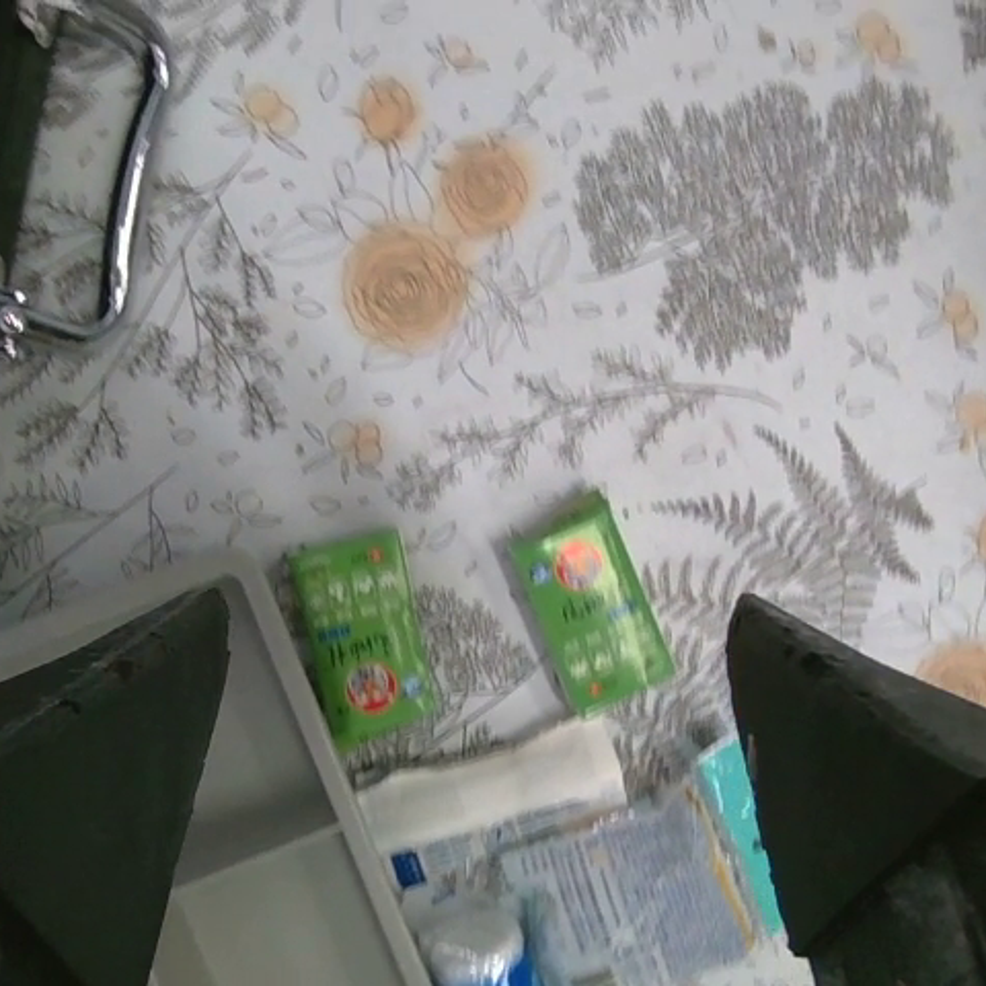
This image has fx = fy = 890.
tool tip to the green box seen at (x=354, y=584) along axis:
7 cm
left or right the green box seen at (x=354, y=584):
left
